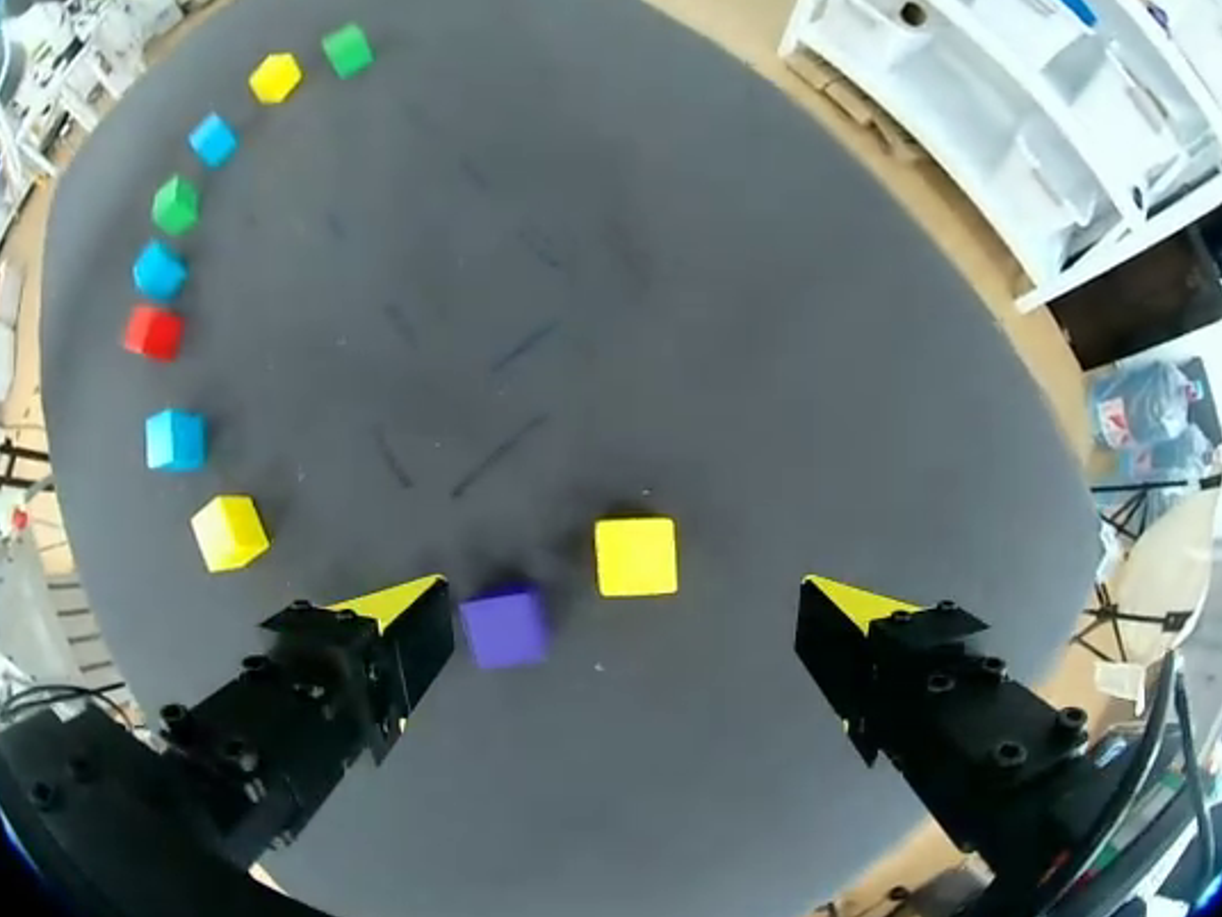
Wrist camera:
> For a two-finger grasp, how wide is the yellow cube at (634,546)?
1.3 inches.
